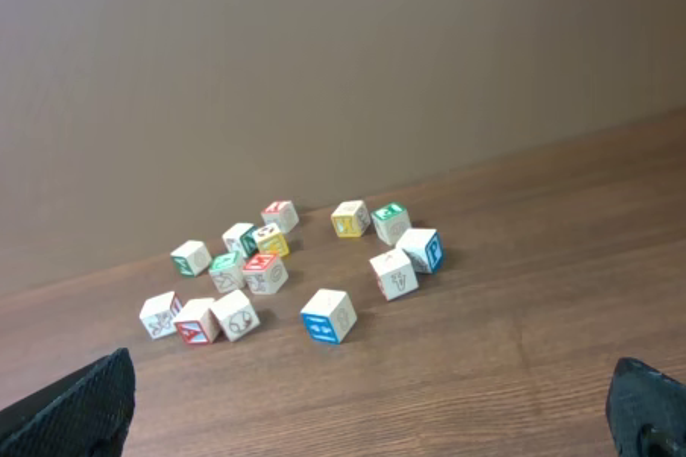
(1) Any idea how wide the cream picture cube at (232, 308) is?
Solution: About 31 millimetres across.
